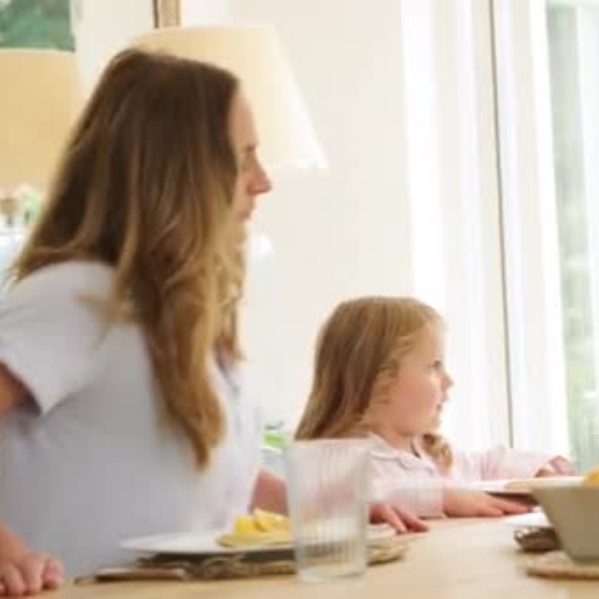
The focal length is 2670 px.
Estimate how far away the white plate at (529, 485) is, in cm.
379.8
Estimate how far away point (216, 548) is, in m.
2.961
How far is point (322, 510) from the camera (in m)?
2.729
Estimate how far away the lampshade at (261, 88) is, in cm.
543.1
